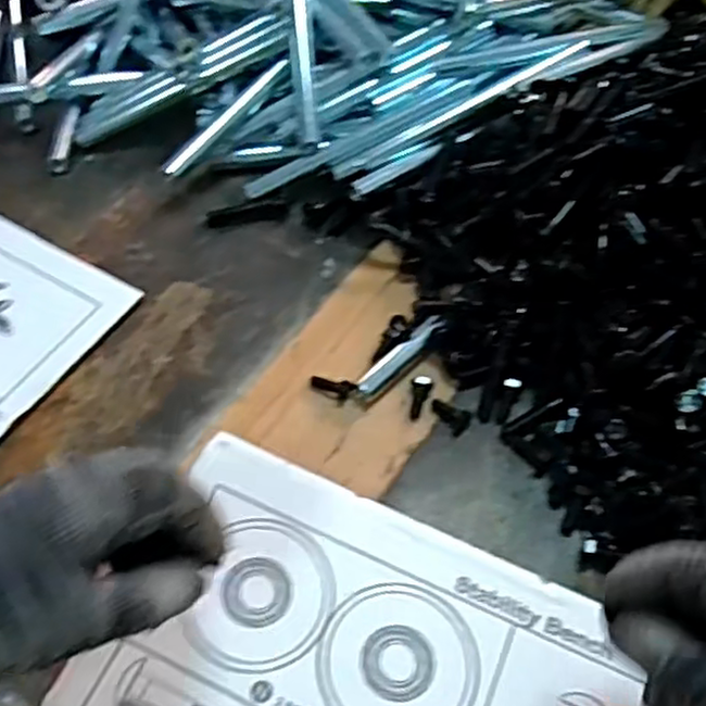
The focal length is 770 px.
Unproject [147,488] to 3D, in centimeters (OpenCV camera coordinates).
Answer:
(-7.4, 4.8, 26.8)

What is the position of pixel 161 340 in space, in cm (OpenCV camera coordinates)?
(-12.3, -0.8, 48.5)

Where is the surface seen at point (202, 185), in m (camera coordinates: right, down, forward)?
(-0.112, -0.124, 0.571)

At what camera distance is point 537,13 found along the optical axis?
23.87 inches

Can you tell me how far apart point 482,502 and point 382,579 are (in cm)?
8.5

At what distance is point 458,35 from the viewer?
1.926 ft

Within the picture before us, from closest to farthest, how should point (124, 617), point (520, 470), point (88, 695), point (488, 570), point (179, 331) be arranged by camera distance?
point (124, 617) < point (88, 695) < point (488, 570) < point (520, 470) < point (179, 331)

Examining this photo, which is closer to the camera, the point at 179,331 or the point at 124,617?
the point at 124,617

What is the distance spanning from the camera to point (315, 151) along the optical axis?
55.8 cm

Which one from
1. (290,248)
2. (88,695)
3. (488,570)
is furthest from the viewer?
(290,248)

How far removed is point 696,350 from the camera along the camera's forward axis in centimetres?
42.4

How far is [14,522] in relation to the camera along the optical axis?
0.810ft

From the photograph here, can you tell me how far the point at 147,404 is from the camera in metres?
0.459

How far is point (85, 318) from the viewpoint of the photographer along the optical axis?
48.7cm

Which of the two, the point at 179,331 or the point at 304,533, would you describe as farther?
the point at 179,331

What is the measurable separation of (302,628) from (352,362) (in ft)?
0.581

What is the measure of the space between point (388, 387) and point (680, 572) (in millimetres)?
227

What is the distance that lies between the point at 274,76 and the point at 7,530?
426 millimetres

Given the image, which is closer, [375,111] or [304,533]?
[304,533]

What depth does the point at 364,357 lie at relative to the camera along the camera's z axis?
0.481 m

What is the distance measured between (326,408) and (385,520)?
0.300 ft

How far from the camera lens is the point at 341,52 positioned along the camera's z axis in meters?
0.580

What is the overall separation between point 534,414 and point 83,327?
28.6cm
